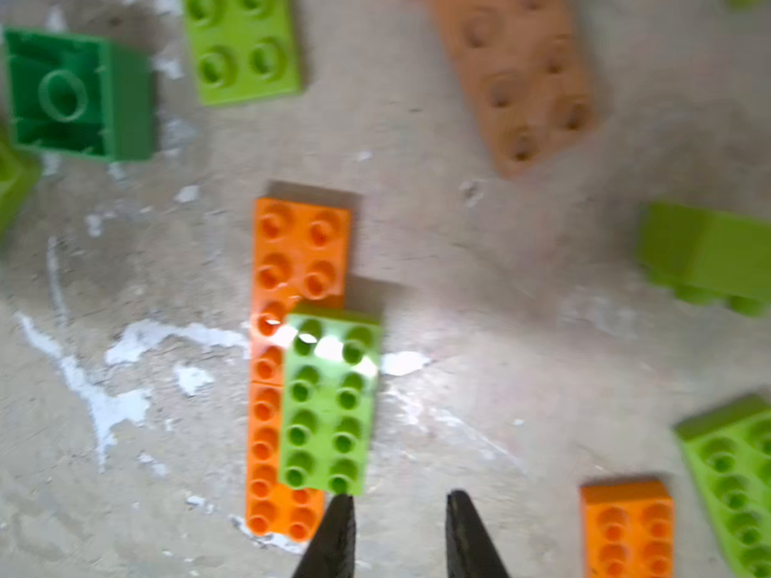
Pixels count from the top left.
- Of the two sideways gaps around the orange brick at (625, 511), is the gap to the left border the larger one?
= yes
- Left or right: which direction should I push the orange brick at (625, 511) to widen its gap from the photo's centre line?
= right
